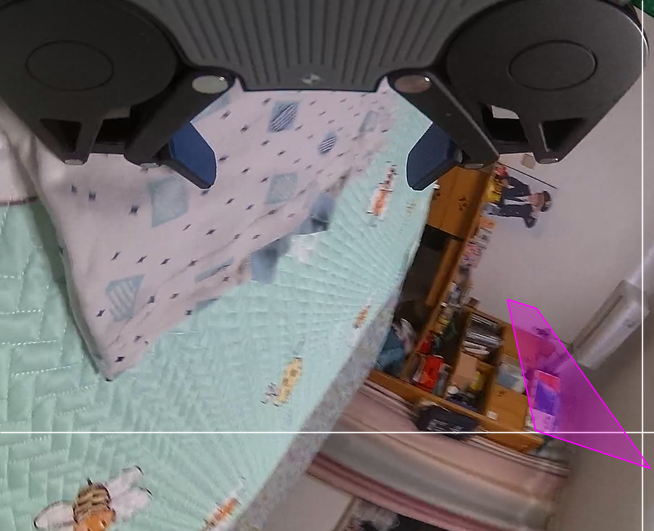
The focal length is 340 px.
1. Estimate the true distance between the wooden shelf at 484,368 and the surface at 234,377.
102.9 in.
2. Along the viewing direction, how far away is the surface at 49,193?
3.7 in.
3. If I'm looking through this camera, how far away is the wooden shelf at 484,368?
96.4 in.
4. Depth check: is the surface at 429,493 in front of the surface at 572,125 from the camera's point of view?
No.
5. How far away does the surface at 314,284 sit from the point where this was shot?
17.0 in.
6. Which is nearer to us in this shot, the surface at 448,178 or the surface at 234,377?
The surface at 234,377.
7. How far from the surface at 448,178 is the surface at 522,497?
95.6 in.
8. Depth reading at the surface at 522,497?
74.9 in.
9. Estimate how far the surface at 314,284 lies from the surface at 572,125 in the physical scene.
14.9 in.
